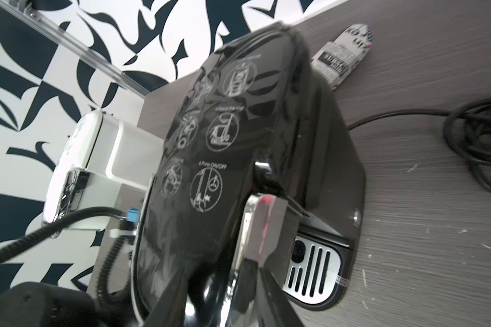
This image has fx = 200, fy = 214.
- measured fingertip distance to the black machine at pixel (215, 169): 5.1 centimeters
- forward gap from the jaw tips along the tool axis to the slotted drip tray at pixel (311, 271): 10.7 centimeters
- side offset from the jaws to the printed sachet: Right: 16.5 centimeters
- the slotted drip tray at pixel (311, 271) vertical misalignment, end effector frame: Down: 13.8 centimeters
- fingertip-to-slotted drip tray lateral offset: Right: 10.3 centimeters
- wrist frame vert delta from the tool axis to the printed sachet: Up: 9.1 centimeters
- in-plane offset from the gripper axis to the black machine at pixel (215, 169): Left: 0.8 centimeters and up: 3.6 centimeters
